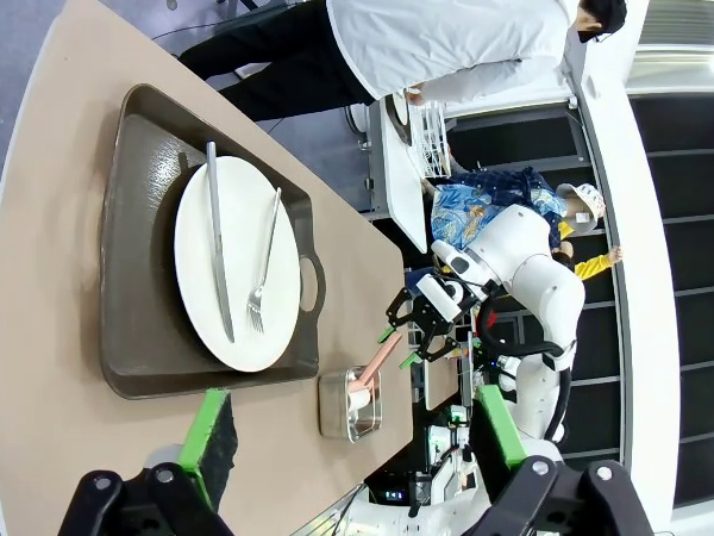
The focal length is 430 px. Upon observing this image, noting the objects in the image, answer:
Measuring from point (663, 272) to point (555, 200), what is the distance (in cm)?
280.9

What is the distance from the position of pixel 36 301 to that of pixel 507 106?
5360 mm

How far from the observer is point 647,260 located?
3752 millimetres

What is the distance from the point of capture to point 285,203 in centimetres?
63.5

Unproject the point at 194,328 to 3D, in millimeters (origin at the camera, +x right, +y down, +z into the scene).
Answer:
(-156, 57, 394)

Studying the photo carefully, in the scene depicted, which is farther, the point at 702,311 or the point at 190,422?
the point at 702,311

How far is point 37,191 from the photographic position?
0.864ft

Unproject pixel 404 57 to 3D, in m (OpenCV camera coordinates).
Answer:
(0.127, -0.558, 1.056)

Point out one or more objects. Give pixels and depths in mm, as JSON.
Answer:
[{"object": "tray", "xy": [136, 224], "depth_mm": 366}]

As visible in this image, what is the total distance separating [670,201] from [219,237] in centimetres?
480.9

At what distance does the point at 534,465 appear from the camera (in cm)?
9.4

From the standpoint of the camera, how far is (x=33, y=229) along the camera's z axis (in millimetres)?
260

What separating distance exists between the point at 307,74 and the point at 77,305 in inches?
39.49

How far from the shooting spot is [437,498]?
80.85 inches

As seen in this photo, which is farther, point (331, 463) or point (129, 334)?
point (331, 463)

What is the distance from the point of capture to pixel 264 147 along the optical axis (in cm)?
61.1

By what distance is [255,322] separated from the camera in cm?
51.6

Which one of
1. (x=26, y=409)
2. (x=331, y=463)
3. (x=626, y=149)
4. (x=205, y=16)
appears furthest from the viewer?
(x=626, y=149)
